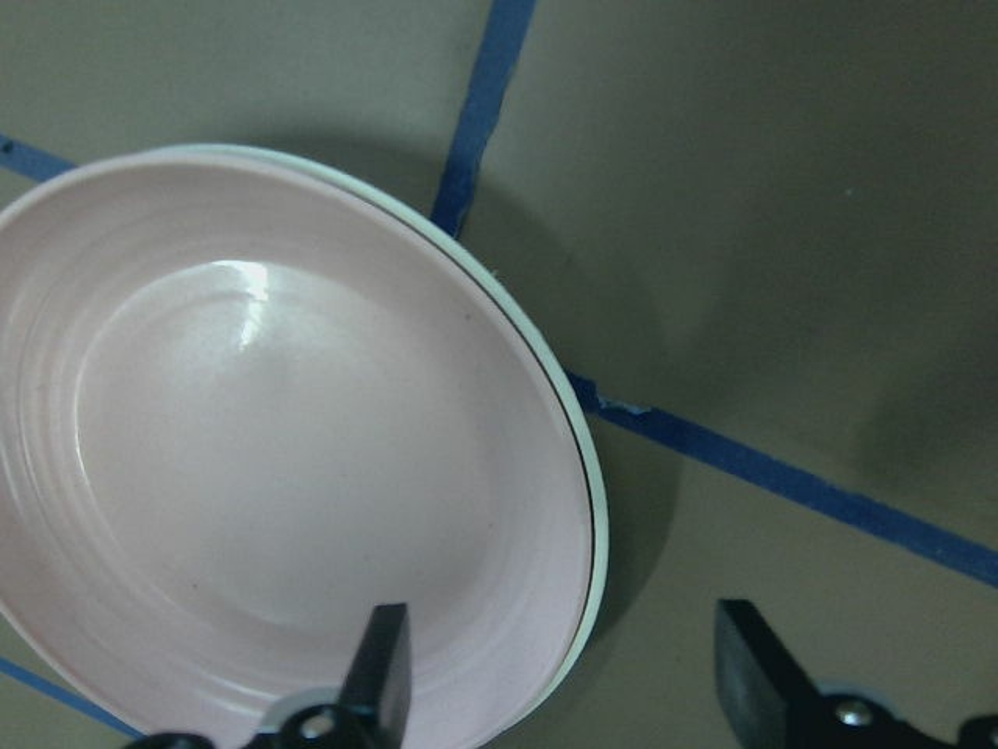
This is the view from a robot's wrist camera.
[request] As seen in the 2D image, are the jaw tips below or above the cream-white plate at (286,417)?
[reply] below
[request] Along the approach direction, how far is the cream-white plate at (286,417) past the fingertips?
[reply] 7.4 centimeters
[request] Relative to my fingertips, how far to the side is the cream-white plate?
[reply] left 8.2 centimeters
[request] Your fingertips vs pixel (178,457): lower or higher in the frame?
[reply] lower
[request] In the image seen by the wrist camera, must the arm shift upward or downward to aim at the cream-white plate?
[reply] up
